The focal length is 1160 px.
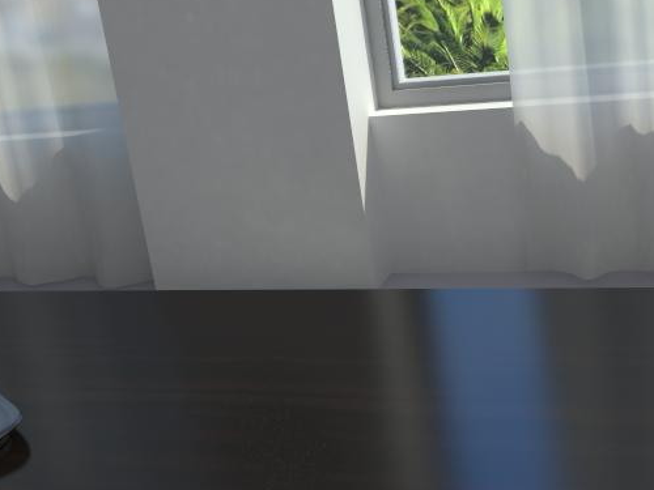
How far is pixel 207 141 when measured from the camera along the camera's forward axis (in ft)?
11.4

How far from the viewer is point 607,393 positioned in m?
0.82

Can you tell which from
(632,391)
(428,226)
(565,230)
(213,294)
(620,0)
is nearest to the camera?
(632,391)

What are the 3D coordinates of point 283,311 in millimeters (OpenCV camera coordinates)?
(-40, 61, 1066)

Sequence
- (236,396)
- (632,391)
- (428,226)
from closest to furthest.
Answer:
1. (632,391)
2. (236,396)
3. (428,226)

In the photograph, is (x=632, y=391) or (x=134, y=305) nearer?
(x=632, y=391)

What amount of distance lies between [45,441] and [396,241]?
2.70 meters

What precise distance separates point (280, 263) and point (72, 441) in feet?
8.74

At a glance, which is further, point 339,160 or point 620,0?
point 339,160

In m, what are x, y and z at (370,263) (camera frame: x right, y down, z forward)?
(0.13, 0.05, 3.43)

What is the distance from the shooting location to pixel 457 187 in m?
3.41

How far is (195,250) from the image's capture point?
3637 mm

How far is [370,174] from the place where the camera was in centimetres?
344

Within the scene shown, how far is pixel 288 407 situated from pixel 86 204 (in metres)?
3.04

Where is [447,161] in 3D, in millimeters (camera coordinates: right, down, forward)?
(355, -246, 3395)

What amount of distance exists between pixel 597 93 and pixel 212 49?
1.11 m

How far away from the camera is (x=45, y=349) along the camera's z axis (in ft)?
3.50

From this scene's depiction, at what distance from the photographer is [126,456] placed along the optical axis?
84 cm

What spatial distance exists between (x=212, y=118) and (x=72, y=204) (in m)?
0.72

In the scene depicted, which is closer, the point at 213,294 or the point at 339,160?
the point at 213,294

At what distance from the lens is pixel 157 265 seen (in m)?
3.71

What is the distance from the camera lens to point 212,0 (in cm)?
332

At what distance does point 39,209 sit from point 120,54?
69 cm
